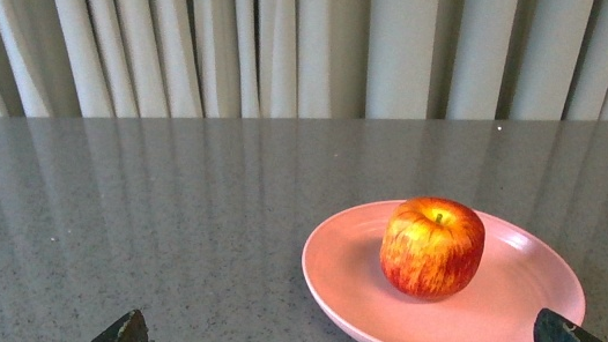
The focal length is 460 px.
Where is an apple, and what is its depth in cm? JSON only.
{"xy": [431, 253], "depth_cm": 29.9}
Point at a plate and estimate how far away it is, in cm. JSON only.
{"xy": [477, 331], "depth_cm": 30.9}
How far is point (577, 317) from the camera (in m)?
0.288
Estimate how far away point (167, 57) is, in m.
0.674
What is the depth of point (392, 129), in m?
0.680
